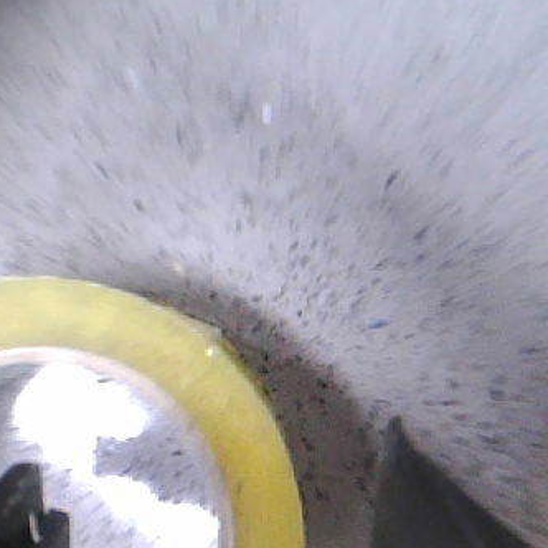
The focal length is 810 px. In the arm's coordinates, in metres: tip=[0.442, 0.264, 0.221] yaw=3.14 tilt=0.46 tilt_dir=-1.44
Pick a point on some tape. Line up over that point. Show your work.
Tape: at (255, 464)
Going straight down, the gripper lands at: (235, 473)
Gap right in the image ~ 0.004 m
Gap up in the image ~ 0.002 m
Image right, in the arm's axes = (cos(yaw), sin(yaw)) = (cos(3.14), sin(3.14)) = (-1.000, 0.002)
Image up, in the arm's axes = (-sin(yaw), cos(yaw)) = (-0.002, -1.000)
Move = gap right * image right + gap up * image up = 0.004 * (-1.000, 0.002) + 0.002 * (-0.002, -1.000) = (-0.004, -0.002) m
Target = tip + move = (0.442, 0.264) + (-0.004, -0.002) = (0.438, 0.262) m
Length of the move = sqrt((-0.004)**2 + (-0.002)**2) = 0.004 m
Lined up before moving (within 0.02 m)? 0.004 < 0.02, so yes
